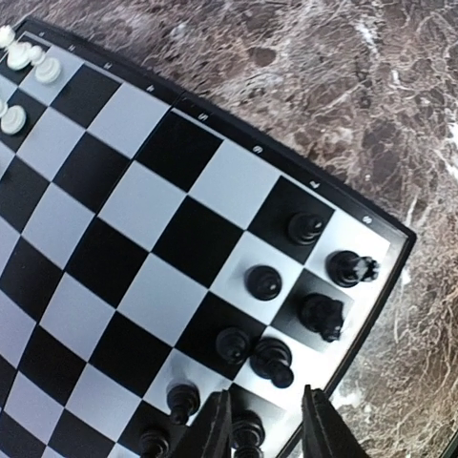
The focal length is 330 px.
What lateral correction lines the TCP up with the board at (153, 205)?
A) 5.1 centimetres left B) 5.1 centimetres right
A
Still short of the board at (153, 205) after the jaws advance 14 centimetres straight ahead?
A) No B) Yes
A
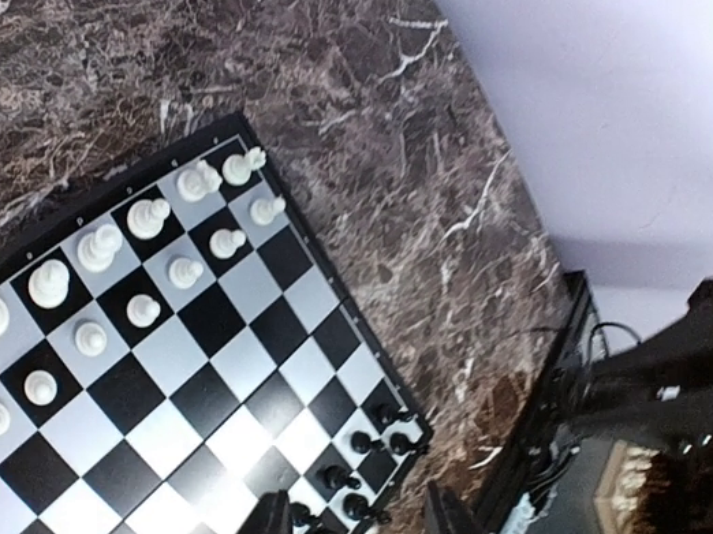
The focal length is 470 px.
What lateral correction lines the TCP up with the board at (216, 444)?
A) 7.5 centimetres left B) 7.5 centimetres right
A
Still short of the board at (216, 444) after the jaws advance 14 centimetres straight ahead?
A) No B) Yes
A
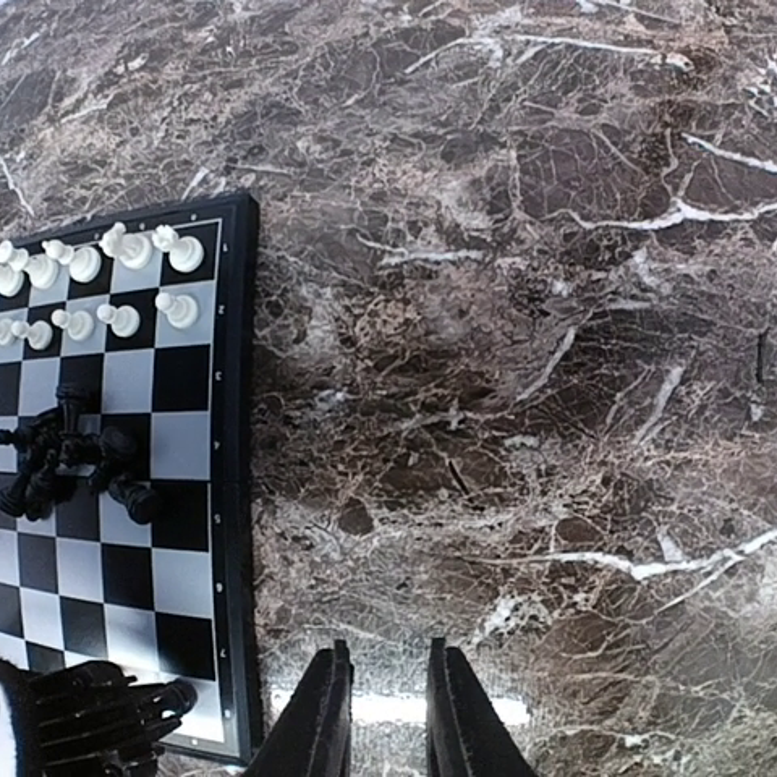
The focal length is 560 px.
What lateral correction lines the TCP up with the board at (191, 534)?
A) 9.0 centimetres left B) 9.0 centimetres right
A
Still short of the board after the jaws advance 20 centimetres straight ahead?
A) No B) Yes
A
